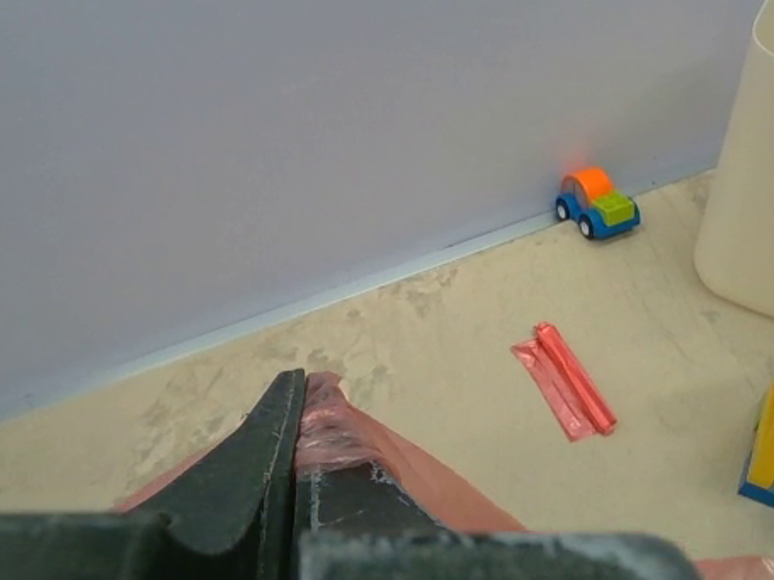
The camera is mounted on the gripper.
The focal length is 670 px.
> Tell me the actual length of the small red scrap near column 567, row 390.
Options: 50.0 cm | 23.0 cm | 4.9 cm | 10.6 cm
10.6 cm
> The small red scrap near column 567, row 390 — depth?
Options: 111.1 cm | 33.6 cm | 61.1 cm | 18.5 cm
61.1 cm
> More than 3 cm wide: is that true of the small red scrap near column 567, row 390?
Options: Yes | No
Yes
